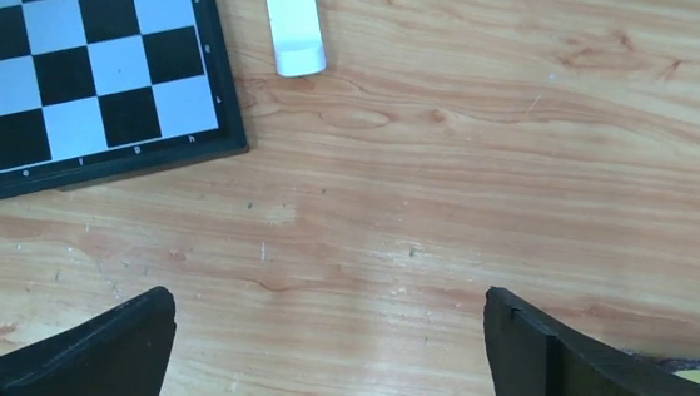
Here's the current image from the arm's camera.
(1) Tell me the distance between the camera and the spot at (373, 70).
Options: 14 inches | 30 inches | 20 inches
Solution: 14 inches
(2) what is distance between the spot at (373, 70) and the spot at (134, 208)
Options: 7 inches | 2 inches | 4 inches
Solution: 7 inches
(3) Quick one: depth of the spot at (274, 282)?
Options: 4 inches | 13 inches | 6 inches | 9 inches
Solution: 13 inches
